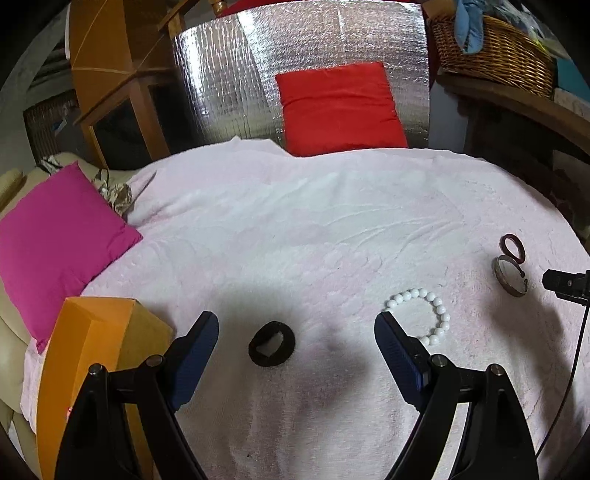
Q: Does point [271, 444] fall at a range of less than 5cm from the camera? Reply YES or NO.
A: NO
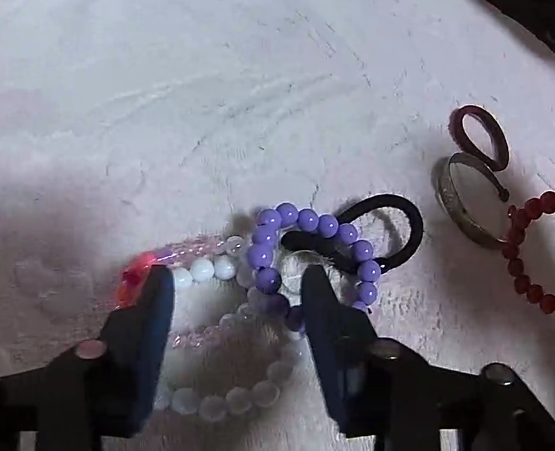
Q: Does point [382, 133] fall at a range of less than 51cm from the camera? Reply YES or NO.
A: YES
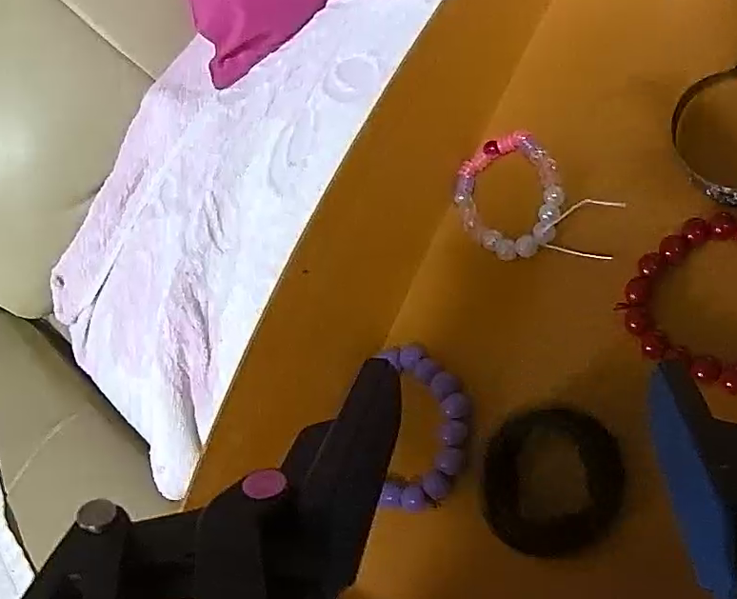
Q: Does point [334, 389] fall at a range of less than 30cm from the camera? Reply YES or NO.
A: YES
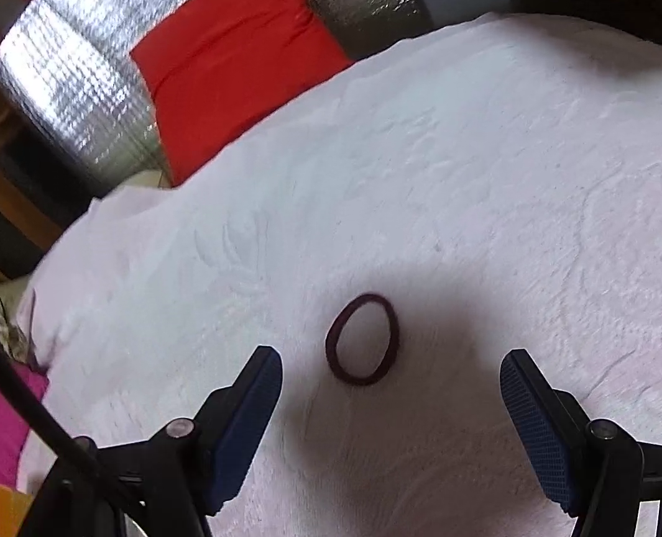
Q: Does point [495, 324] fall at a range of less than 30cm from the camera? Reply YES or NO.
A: YES
